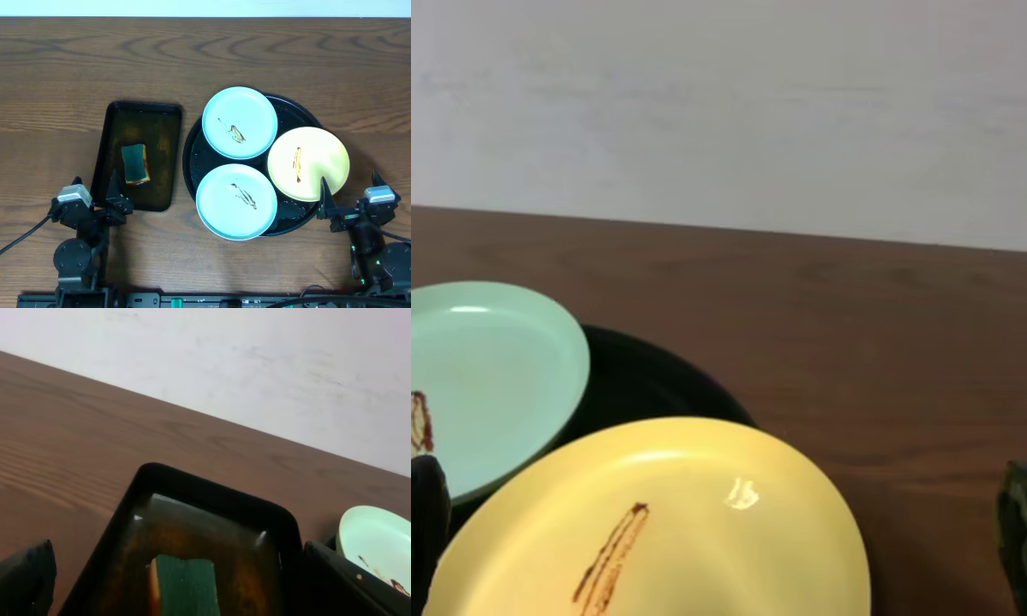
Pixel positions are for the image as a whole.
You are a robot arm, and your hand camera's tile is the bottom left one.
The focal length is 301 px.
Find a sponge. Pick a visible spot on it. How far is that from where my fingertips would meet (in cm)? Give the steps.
Where the fingertips would meet: pixel (174, 556), depth ≈ 9.5 cm
Sponge: pixel (185, 583), depth ≈ 23.7 cm
Forward = object depth - fingertip depth = 23.7 - 9.5 = 14.2 cm
Right of the fingertips ≈ 0.7 cm
Down from the fingertips ≈ 7.3 cm
Distance = sqrt(forward^2 + right^2 + down^2) = sqrt(14.2^2 + 0.7^2 + 7.3^2) = 16.0 cm
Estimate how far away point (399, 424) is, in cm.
57.1
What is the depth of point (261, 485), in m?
0.450
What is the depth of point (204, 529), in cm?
33.5
